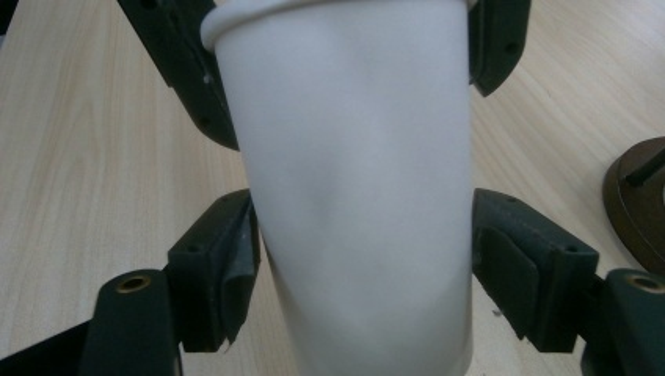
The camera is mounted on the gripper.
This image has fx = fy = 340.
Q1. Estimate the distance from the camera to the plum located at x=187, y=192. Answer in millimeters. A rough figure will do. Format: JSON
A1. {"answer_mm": null}

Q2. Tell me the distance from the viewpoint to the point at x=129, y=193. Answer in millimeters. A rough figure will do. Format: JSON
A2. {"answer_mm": 187}

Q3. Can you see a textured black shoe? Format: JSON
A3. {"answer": false}

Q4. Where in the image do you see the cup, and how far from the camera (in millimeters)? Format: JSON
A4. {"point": [353, 195], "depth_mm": 57}

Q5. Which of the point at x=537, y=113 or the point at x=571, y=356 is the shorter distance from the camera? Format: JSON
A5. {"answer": "point at x=571, y=356"}

